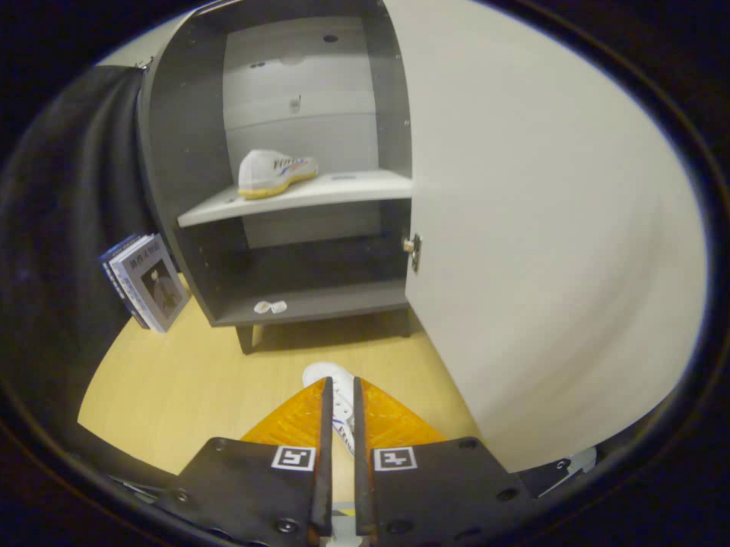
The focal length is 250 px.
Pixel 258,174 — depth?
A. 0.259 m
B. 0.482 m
A
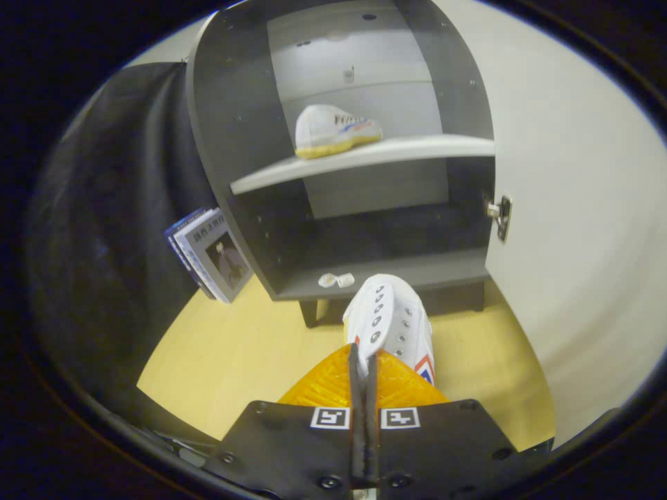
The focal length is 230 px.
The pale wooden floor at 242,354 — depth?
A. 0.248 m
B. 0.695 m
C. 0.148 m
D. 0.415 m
D
